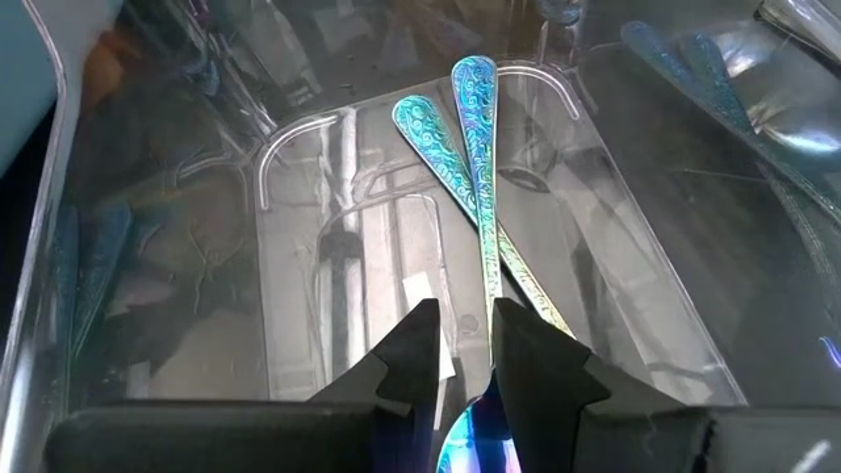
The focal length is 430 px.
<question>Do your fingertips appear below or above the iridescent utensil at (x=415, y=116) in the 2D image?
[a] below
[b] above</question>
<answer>a</answer>
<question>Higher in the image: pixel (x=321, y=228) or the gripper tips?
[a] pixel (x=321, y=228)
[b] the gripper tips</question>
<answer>a</answer>
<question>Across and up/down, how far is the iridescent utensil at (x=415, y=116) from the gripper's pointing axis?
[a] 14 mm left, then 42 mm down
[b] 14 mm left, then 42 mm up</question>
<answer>b</answer>
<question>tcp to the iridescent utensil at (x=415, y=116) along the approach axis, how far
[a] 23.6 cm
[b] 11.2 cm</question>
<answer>b</answer>
